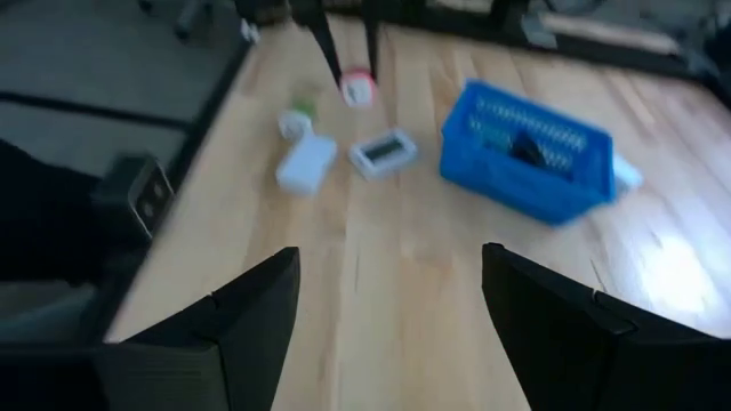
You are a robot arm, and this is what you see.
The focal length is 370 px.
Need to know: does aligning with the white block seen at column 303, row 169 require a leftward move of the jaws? Yes
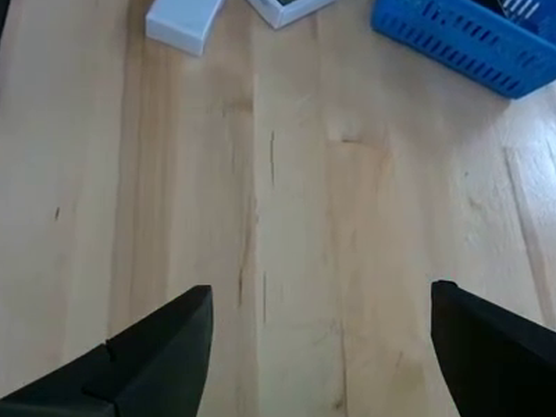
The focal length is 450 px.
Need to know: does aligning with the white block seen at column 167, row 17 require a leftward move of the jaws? Yes
